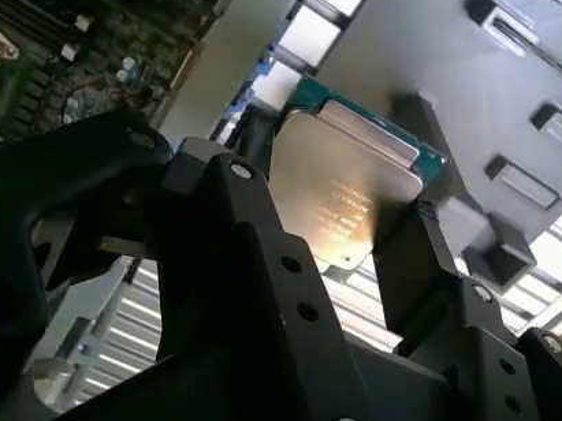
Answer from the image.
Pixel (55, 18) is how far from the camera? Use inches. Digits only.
12.4
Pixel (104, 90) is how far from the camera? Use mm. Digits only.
350
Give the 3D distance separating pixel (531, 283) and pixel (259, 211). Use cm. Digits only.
41.4
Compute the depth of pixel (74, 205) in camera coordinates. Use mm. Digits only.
89
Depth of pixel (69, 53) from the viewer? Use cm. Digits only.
31.9
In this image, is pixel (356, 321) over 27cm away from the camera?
Yes.
